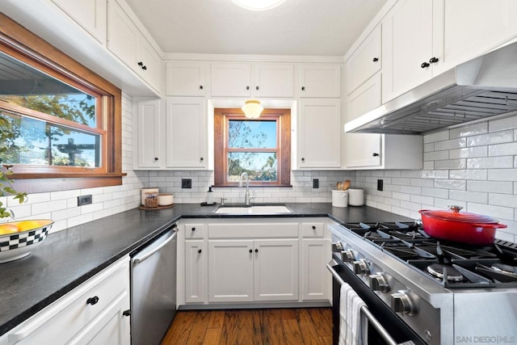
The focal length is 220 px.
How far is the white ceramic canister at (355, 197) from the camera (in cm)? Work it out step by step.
Edges: (356, 188), (356, 206)
Physical size ≈ 19.4 cm
Size in the image = 206 - 188 = 18 px
Depth = focal length * physical size / size in the image = 220 * 19.4 / 18 = 237.1 cm
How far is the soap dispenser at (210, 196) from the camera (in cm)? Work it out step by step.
Edges: (209, 186), (210, 204)
Physical size ≈ 20.2 cm
Size in the image = sqrt((210 - 209)^2 + (204 - 186)^2) = 18 px
Depth = focal length * physical size / size in the image = 220 * 20.2 / 18 = 246.9 cm
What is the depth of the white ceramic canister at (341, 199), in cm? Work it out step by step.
Edges: (340, 190), (340, 207)
Physical size ≈ 17.9 cm
Size in the image = 207 - 190 = 17 px
Depth = focal length * physical size / size in the image = 220 * 17.9 / 17 = 231.6 cm
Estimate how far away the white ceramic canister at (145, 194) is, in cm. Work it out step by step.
Edges: (144, 187), (144, 206)
Physical size ≈ 19.2 cm
Size in the image = 206 - 187 = 19 px
Depth = focal length * physical size / size in the image = 220 * 19.2 / 19 = 222.3 cm
